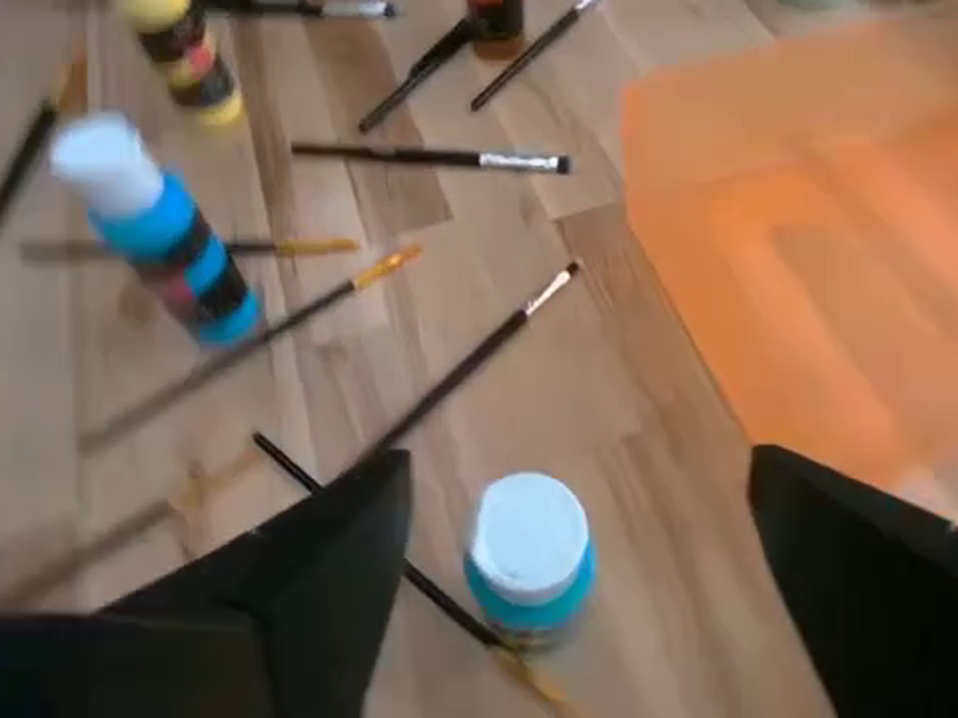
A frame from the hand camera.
[request] Gripper pointing at the upright teal bottle at <531, 553> with under 20 millimetres of offset from its axis? Yes or no?
[reply] no
